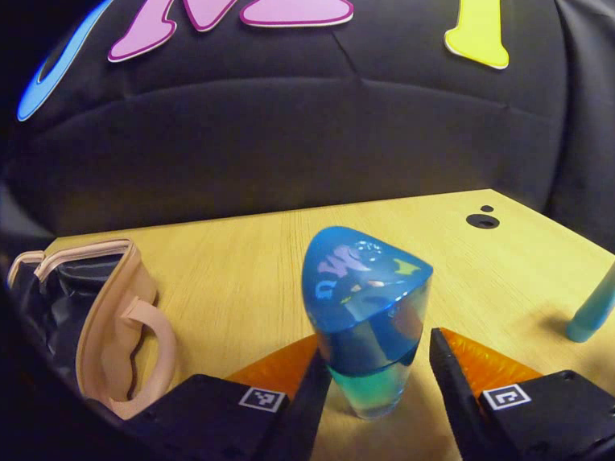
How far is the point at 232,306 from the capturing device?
256 mm

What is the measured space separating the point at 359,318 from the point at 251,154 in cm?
32.7

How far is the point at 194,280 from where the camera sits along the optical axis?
29.9 centimetres

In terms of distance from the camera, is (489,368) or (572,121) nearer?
(489,368)

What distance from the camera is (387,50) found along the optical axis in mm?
254

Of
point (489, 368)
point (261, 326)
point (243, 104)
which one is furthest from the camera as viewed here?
point (243, 104)

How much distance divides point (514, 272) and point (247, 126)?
1.298 feet

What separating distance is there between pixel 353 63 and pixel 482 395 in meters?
0.38

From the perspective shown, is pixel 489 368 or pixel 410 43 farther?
pixel 410 43

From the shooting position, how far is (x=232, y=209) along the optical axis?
397 mm

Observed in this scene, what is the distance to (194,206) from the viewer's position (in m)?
0.39

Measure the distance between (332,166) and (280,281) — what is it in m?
0.20

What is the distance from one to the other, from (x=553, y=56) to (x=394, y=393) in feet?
2.21

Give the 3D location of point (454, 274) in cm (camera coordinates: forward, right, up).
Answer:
(24.4, 15.7, -5.8)

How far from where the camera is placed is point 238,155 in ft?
1.12

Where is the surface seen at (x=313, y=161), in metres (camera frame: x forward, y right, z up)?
(0.357, 0.005, 0.111)

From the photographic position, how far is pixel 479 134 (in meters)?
0.33

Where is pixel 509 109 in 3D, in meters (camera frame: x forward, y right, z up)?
(0.302, 0.340, 0.247)

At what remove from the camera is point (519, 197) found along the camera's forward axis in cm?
41.7

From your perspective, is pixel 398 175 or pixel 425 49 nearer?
pixel 425 49

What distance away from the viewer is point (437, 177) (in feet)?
1.26

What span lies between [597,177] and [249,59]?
2.359 feet

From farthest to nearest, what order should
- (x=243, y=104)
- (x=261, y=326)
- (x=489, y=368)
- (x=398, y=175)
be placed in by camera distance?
(x=398, y=175)
(x=243, y=104)
(x=261, y=326)
(x=489, y=368)
